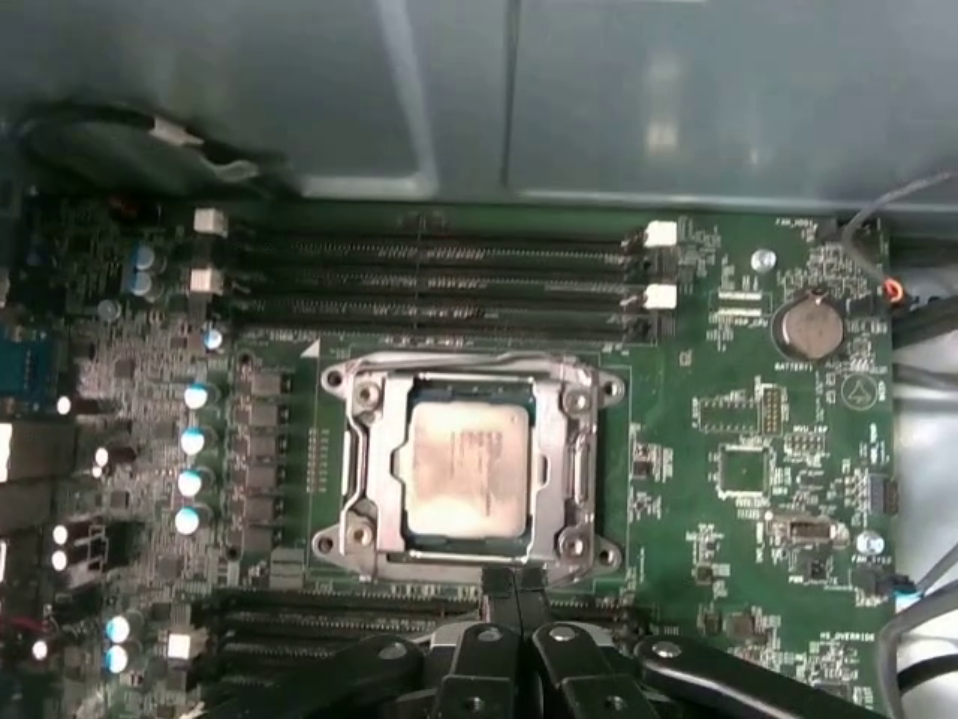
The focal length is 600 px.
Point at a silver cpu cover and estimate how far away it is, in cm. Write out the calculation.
Position in the image: (568, 466)
Endpoints: (344, 464), (595, 470)
Apparent size = √((595 − 344)² + (470 − 464)²) = 251 px
Real size ≈ 8.3 cm
Depth = focal length × real size / apparent size = 600 × 8.3 / 251 = 19.8 cm
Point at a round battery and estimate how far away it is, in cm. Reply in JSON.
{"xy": [809, 322], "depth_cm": 19.6}
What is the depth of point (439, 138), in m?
0.17
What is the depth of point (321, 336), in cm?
20.5
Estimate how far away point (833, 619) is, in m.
0.20
